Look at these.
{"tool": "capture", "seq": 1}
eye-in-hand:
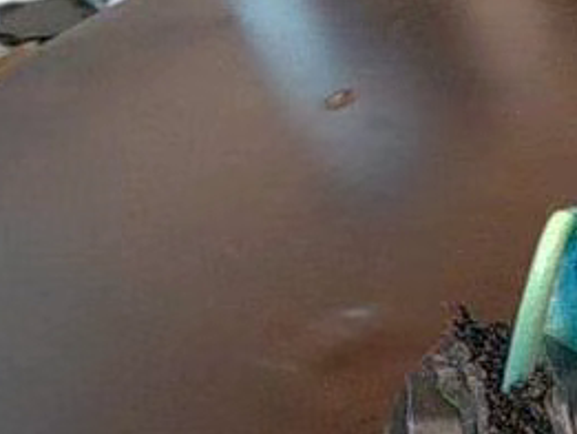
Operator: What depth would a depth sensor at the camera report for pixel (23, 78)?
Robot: about 948 mm
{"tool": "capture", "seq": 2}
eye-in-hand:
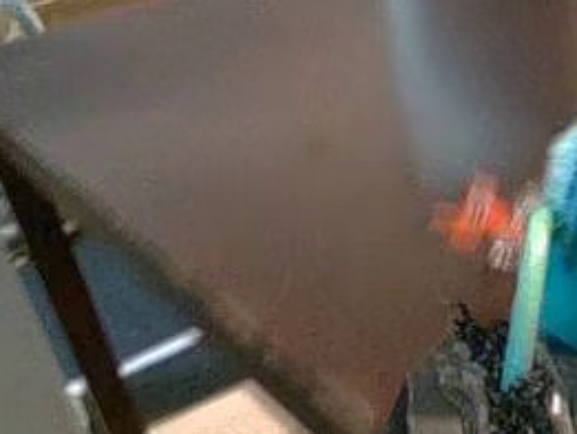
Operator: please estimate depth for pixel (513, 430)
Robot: about 85 mm
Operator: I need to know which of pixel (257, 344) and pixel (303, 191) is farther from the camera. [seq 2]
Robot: pixel (303, 191)
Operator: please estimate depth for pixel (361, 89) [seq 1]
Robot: about 568 mm
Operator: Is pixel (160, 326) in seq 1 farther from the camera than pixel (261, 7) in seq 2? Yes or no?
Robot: no
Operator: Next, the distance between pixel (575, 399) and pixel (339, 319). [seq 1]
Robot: about 279 mm
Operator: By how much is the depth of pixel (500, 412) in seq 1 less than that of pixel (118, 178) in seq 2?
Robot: 404 mm
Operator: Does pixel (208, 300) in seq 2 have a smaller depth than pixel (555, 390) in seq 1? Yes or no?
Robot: no
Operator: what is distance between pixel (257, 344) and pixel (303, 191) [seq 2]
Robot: about 124 mm
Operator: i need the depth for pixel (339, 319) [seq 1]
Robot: about 371 mm
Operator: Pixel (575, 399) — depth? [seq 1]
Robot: about 93 mm
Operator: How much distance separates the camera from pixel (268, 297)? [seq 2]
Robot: about 342 mm
